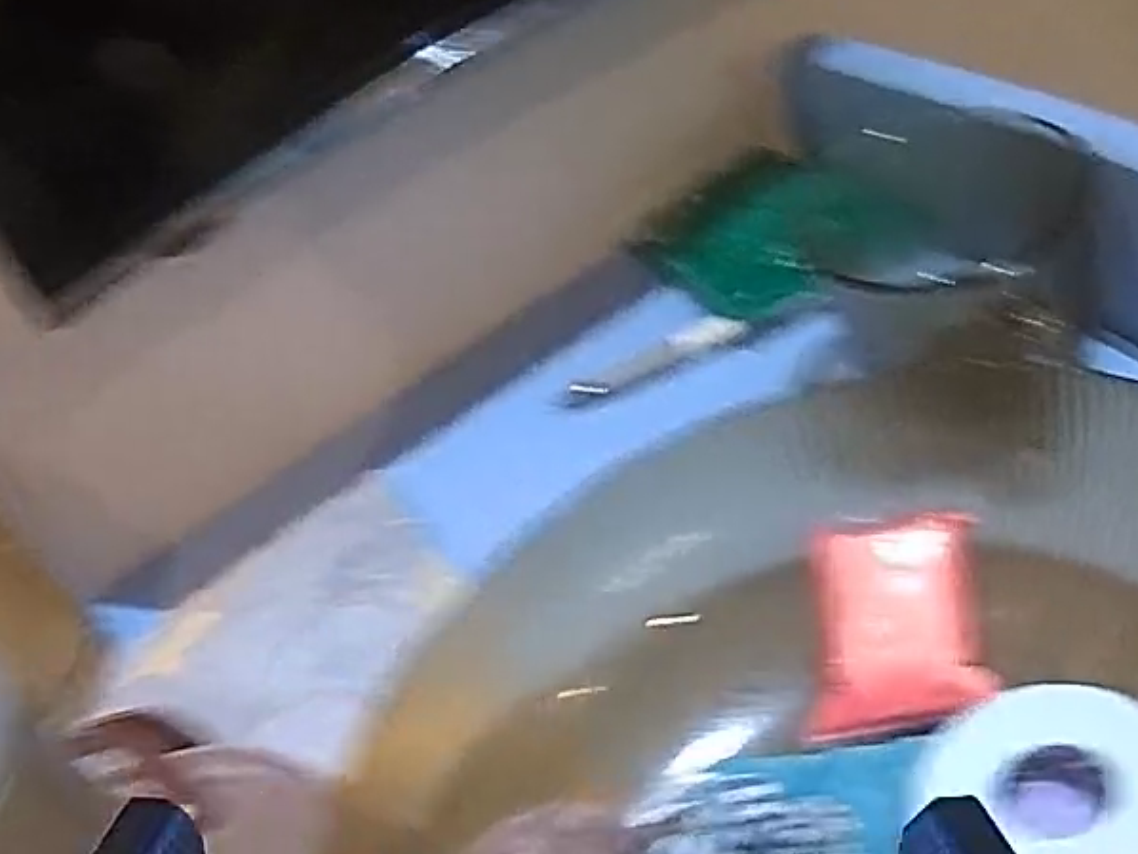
If the pink pouch is towed to the left on screen, is it being pulled toward the white tape roll? no
Which of the pink pouch or the white tape roll sits with a smaller gap to the image's lower border? the white tape roll
In the camera image, which way does the gripper travel when it goes straight from the pink pouch over to the white tape roll: right or left? right
